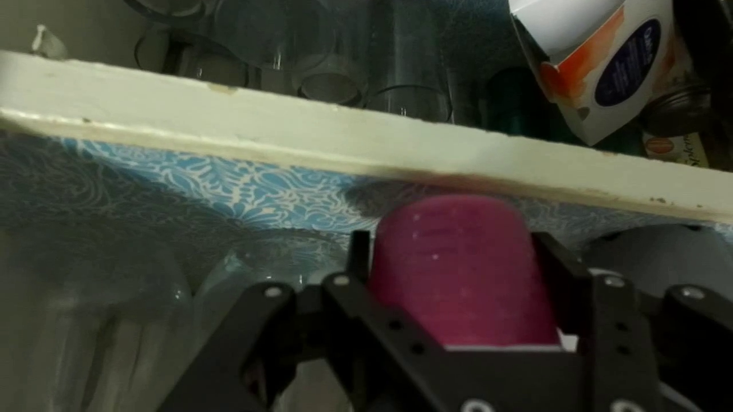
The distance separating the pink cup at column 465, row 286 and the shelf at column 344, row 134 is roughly 6 centimeters.
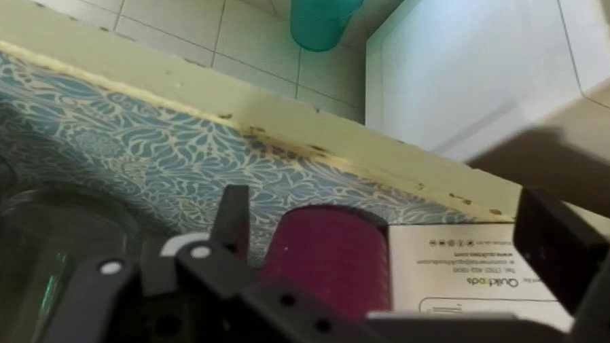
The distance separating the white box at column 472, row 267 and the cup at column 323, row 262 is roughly 8 centimeters.
